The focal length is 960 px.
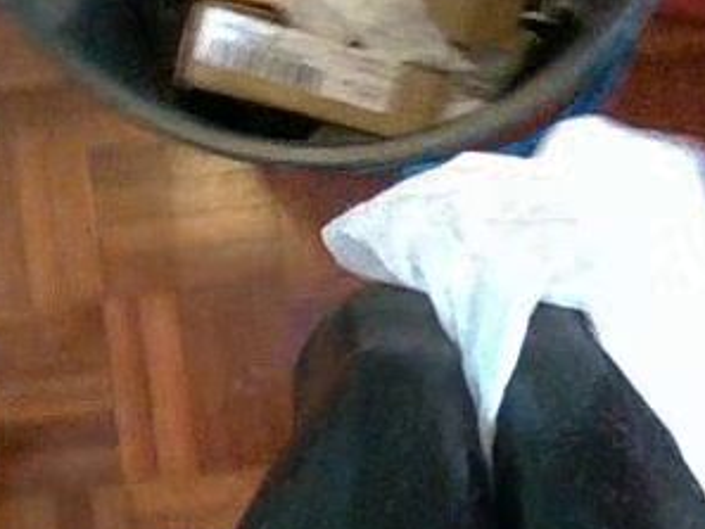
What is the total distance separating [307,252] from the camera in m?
0.620

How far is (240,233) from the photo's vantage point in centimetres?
62.6

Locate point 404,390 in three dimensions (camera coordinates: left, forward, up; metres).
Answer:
(-0.004, 0.065, -0.009)

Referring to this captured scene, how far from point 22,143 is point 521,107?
0.399 m

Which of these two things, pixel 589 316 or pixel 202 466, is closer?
pixel 589 316

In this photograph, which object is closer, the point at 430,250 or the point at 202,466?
the point at 430,250

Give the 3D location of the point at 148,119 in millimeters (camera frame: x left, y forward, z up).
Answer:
(75, 361, 54)

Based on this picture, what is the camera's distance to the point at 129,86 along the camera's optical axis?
37.6 cm

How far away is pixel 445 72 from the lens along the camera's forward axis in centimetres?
43.5

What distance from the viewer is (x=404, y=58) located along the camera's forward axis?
1.427 ft

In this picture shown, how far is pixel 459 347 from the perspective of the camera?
2.82 inches

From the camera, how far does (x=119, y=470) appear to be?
0.637 meters

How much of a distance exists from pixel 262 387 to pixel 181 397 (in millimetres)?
53

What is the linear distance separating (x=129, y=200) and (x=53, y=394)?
0.448 ft

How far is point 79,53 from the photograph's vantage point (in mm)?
378

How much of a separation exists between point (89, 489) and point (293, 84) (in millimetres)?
339

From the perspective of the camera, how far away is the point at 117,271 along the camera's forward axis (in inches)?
25.04

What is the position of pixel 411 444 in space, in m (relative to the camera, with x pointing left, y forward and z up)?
(-0.004, 0.061, -0.011)

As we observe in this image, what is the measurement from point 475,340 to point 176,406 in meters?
0.580
